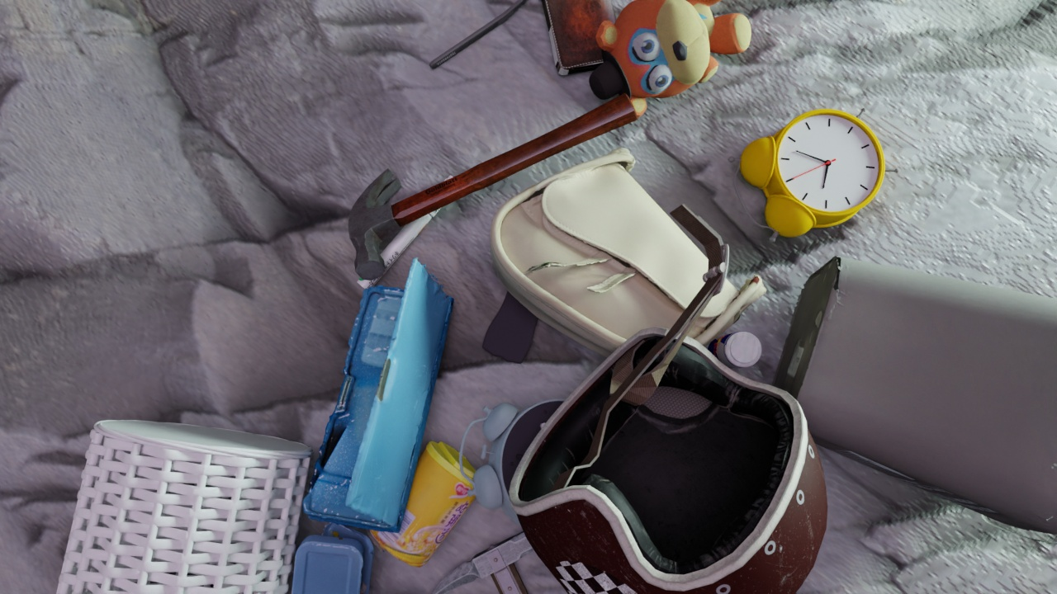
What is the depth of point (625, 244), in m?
0.64
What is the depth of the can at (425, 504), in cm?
71.8
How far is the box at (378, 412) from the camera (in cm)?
68.1
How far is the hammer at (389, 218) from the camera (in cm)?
73.5
